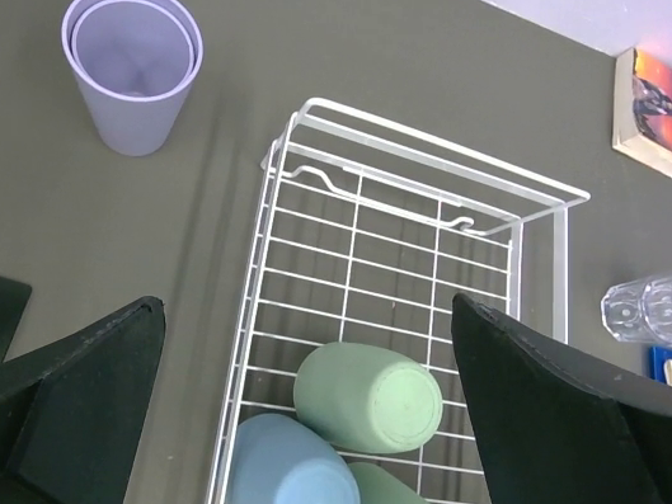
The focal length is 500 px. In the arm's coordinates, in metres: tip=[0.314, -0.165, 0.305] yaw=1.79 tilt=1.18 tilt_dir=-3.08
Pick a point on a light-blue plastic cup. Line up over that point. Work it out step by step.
Light-blue plastic cup: at (291, 493)
Spot straight below the gripper: (185, 355)
Error right in the picture ~ 0.043 m
Error up in the picture ~ -0.079 m
Picture right, in the arm's axes = (cos(yaw), sin(yaw)) = (cos(1.79), sin(1.79)) = (-0.217, 0.976)
Picture up, in the arm's axes = (-sin(yaw), cos(yaw)) = (-0.976, -0.217)
Move = error right * picture right + error up * picture up = 0.043 * (-0.217, 0.976) + (-0.079) * (-0.976, -0.217) = (0.068, 0.059) m
New position = tip + move = (0.314, -0.165) + (0.068, 0.059) = (0.382, -0.106) m
Length of the move = sqrt(0.068**2 + 0.059**2) = 0.090 m
Lined up to begin with (within 0.02 m)? 0.090 >= 0.02, so no
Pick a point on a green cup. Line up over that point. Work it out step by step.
Green cup: at (362, 395)
Spot straight below the gripper: (185, 355)
Error right in the picture ~ 0.089 m
Error up in the picture ~ -0.029 m
Picture right, in the arm's axes = (cos(yaw), sin(yaw)) = (cos(1.79), sin(1.79)) = (-0.217, 0.976)
Picture up, in the arm's axes = (-sin(yaw), cos(yaw)) = (-0.976, -0.217)
Move = error right * picture right + error up * picture up = 0.089 * (-0.217, 0.976) + (-0.029) * (-0.976, -0.217) = (0.009, 0.093) m
New position = tip + move = (0.314, -0.165) + (0.009, 0.093) = (0.323, -0.072) m
Length of the move = sqrt(0.009**2 + 0.093**2) = 0.093 m
Lined up to begin with (within 0.02 m)? 0.093 >= 0.02, so no
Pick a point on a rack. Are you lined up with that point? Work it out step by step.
Rack: at (385, 217)
Spot straight below the gripper: (185, 355)
Error right in the picture ~ 0.187 m
Error up in the picture ~ 0.139 m
Picture right, in the arm's axes = (cos(yaw), sin(yaw)) = (cos(1.79), sin(1.79)) = (-0.217, 0.976)
Picture up, in the arm's axes = (-sin(yaw), cos(yaw)) = (-0.976, -0.217)
Move = error right * picture right + error up * picture up = 0.187 * (-0.217, 0.976) + 0.139 * (-0.976, -0.217) = (-0.176, 0.152) m
New position = tip + move = (0.314, -0.165) + (-0.176, 0.152) = (0.138, -0.013) m
Length of the move = sqrt((-0.176)**2 + 0.152**2) = 0.233 m
Lined up (within 0.02 m)? 0.233 >= 0.02, so no
